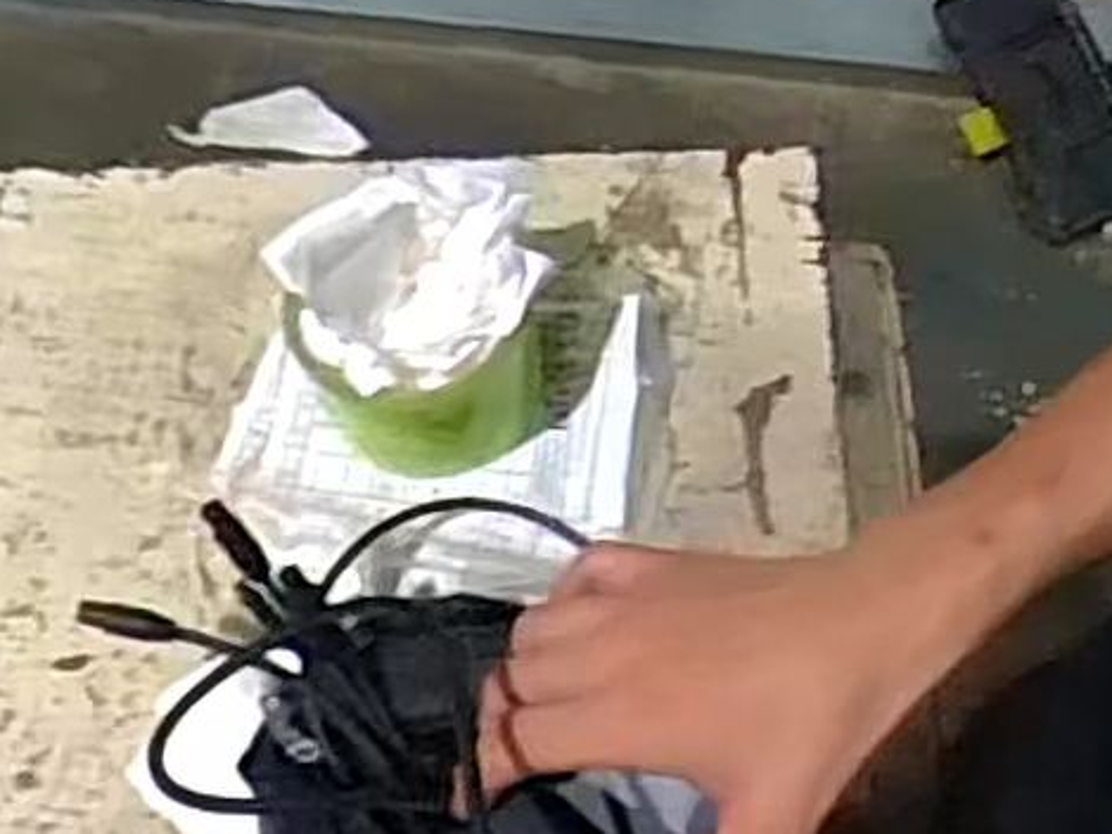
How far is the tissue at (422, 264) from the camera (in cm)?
60.0
